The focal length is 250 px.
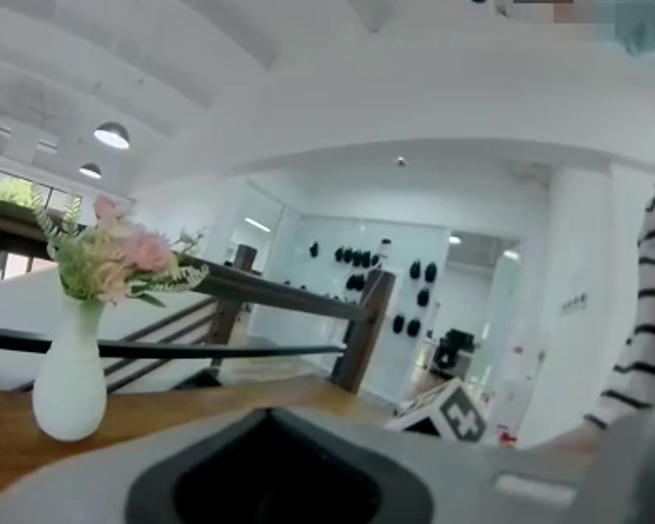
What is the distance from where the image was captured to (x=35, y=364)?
2.627 feet

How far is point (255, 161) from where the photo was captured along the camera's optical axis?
2.49 meters

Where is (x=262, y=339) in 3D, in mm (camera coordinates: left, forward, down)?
(968, 3645, 1197)

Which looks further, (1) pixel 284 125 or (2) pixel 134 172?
(2) pixel 134 172

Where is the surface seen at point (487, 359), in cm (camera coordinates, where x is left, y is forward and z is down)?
(-235.7, 335.3, 132.0)

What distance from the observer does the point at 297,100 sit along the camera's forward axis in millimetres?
2392

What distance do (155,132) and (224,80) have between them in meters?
1.70

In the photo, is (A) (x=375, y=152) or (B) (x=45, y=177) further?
(B) (x=45, y=177)

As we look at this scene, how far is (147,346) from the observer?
46.8 cm

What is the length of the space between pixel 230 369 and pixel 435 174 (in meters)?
3.75

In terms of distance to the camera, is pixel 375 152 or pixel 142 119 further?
pixel 142 119

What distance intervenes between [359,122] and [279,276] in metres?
2.72

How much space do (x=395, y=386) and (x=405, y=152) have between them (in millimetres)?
3093

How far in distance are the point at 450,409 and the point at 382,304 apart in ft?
4.83

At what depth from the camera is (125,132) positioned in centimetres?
252.6

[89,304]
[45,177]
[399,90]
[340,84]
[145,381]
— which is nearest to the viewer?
[89,304]

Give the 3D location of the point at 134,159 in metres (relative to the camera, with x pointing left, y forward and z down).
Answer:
(3.839, 4.042, -2.273)

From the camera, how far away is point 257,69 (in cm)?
290.5

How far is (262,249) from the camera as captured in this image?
404.6cm

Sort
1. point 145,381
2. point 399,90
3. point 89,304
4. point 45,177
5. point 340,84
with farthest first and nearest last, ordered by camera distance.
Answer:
point 45,177, point 340,84, point 399,90, point 145,381, point 89,304

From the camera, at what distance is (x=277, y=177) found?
3.89 m

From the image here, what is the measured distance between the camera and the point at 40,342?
0.850ft

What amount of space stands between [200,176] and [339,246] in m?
2.38
